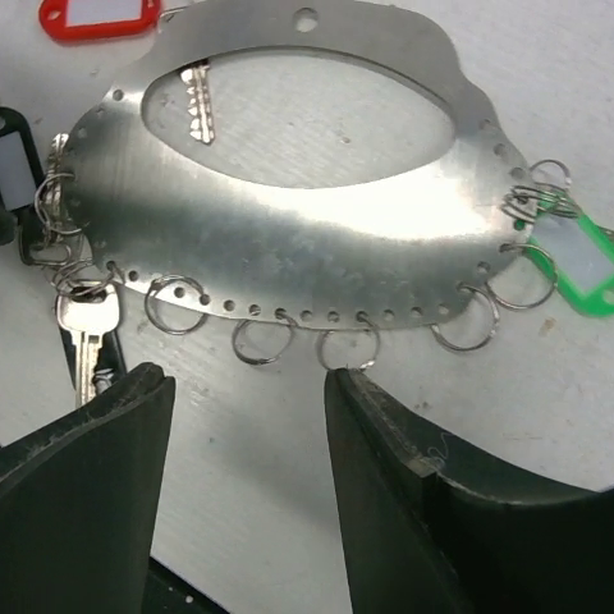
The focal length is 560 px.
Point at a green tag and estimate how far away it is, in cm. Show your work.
Position in the image: (598, 275)
Edges: (558, 284), (608, 238)
Span in pixels = sqrt((608 - 558)**2 + (284 - 238)**2) = 68 px
Real span ~ 2.3 cm
Depth = focal length * real span / span in pixels = 560 * 2.3 / 68 = 18.9 cm
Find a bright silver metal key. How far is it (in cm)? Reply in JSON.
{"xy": [90, 312], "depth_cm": 21.6}
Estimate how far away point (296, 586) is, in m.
0.21
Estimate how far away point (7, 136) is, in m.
0.22
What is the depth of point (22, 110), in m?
0.22
